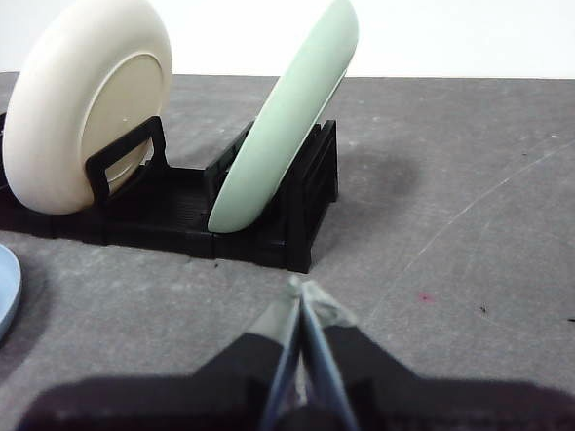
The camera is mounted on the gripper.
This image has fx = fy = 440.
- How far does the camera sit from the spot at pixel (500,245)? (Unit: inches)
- 13.4 inches.
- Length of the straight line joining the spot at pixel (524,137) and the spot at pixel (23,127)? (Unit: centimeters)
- 48.6 centimeters.
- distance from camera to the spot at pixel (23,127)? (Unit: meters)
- 0.288 meters.
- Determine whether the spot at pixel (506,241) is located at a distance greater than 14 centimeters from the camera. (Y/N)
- Y.
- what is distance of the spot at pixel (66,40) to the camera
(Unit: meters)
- 0.285 meters.
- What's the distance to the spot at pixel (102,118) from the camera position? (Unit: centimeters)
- 34.5 centimeters.
